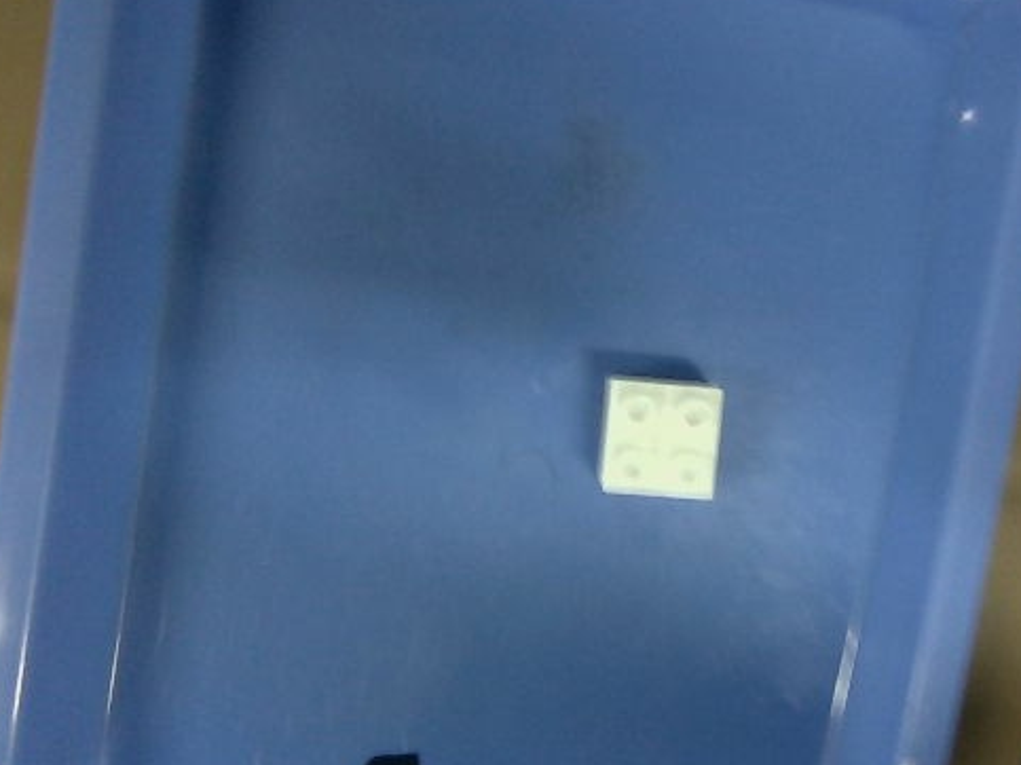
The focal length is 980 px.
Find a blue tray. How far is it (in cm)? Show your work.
Location: (394, 176)
Endpoints: (7, 409), (1013, 409)
Span in the image = 1013 - 7 = 1006 px
Actual span ≈ 26.6 cm
Depth = focal length * actual span / span in the image = 980 * 26.6 / 1006 = 25.9 cm
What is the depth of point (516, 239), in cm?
28.7
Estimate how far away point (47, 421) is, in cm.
24.6
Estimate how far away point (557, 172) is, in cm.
28.7
